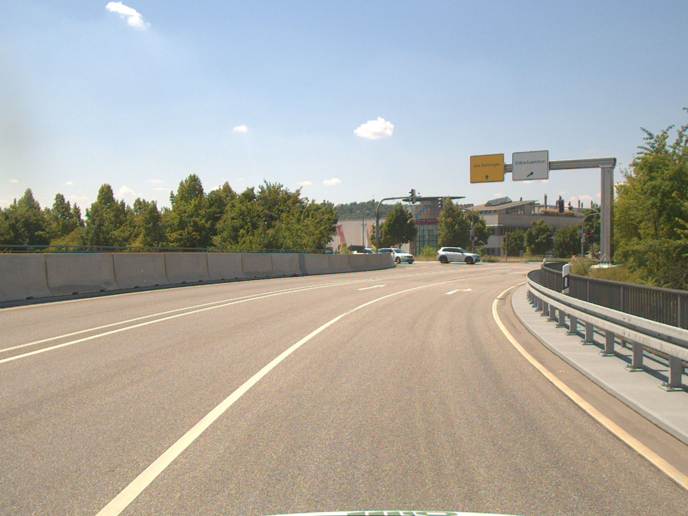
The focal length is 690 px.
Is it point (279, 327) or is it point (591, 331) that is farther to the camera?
point (279, 327)

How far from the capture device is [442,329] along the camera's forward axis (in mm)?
14566

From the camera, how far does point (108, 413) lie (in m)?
6.58

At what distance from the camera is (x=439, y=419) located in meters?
6.70

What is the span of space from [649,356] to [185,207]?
208 feet

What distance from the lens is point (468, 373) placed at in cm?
925

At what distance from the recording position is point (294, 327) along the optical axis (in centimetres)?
1426

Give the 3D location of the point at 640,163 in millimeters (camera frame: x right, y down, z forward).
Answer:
(16674, -5069, 38601)

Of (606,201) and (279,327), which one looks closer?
(279,327)

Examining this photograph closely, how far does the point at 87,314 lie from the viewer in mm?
15828

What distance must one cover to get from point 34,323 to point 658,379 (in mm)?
11569

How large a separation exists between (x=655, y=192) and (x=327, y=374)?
33.4 meters

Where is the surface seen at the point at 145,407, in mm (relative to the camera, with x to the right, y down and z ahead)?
(-1967, 1415, 6941)

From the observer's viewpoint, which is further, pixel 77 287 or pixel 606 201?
pixel 606 201

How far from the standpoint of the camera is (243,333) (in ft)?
43.2

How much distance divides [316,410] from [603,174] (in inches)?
1768

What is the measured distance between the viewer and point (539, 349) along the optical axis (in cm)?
1181

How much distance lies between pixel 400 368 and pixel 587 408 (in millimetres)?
2971

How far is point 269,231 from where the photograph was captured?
186 feet

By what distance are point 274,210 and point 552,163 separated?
22566mm

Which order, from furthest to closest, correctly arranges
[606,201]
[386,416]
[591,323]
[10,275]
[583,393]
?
[606,201] > [10,275] > [591,323] > [583,393] > [386,416]

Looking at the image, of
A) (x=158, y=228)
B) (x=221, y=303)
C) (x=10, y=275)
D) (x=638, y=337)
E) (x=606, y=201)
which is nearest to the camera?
(x=638, y=337)

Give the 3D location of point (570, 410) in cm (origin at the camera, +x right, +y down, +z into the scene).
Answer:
(238, 152, 723)
